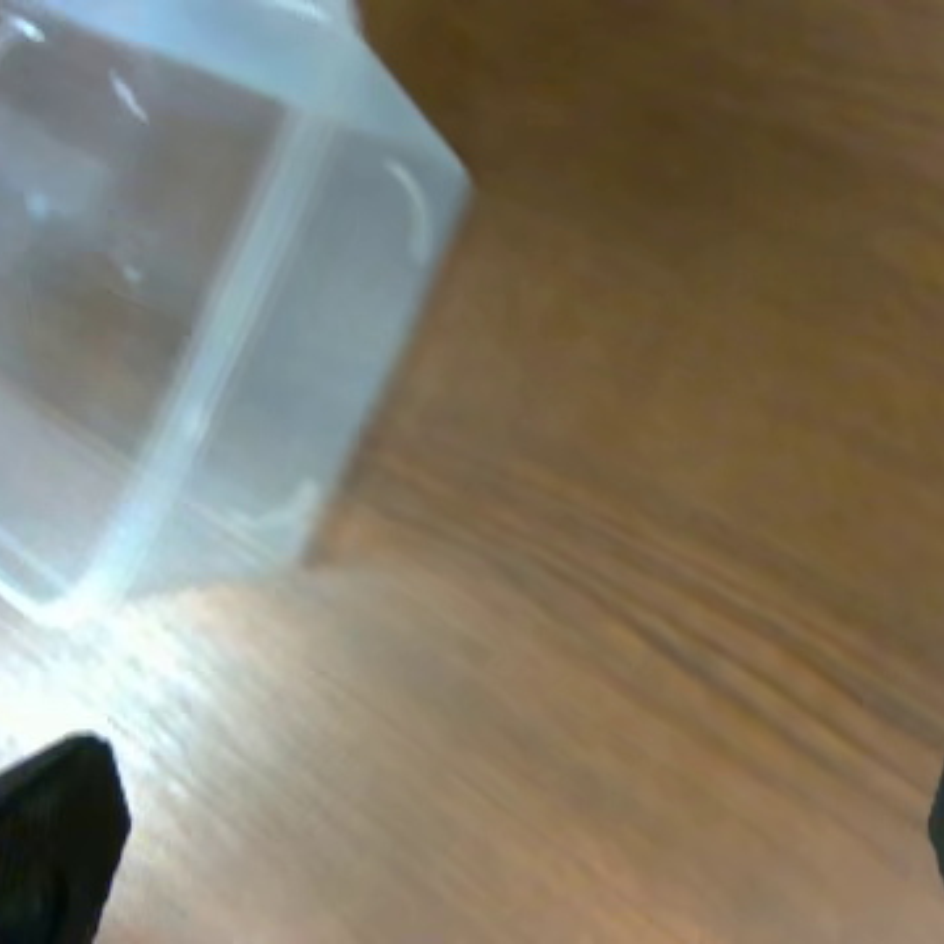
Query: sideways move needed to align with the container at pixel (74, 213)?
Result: 20.2 centimeters left
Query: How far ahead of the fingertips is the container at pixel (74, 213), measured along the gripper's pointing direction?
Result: roughly 31.9 centimeters
